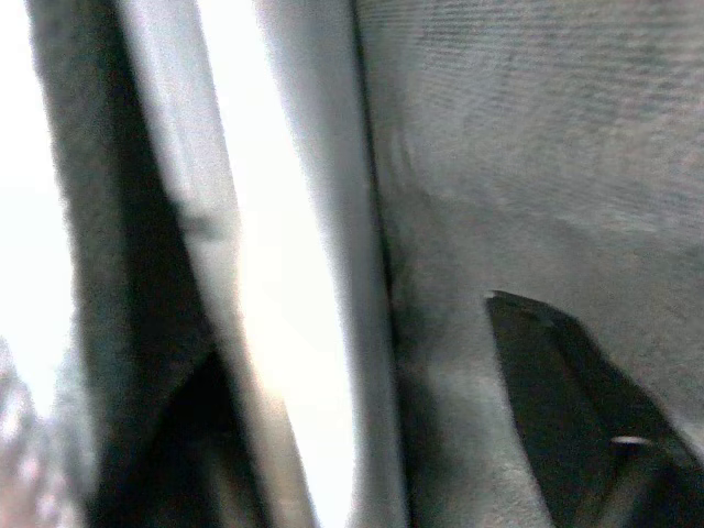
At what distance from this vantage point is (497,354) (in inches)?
3.78

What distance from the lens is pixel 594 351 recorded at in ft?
0.212

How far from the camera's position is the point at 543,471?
7.2cm

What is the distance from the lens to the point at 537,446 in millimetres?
73

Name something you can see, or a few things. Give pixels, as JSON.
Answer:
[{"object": "laptop", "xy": [298, 274]}]

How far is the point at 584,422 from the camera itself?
62mm

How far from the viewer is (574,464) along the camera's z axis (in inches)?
2.61

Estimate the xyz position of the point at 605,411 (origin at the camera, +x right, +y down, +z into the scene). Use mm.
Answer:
(34, 20, 57)

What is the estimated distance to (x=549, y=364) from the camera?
0.071 m

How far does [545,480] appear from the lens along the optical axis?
7.2 centimetres
